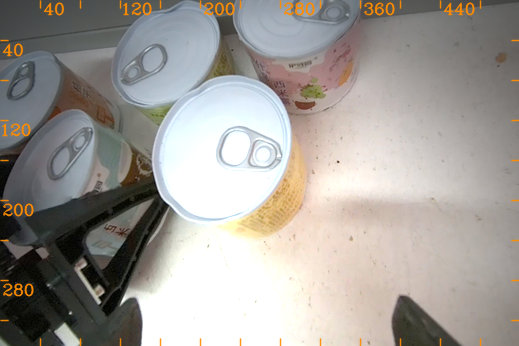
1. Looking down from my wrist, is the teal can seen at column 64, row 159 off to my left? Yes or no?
yes
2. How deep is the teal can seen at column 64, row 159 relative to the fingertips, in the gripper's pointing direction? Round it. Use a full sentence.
The teal can seen at column 64, row 159 lies ahead of the gripper tips, along the gripper axis, by 9 cm.
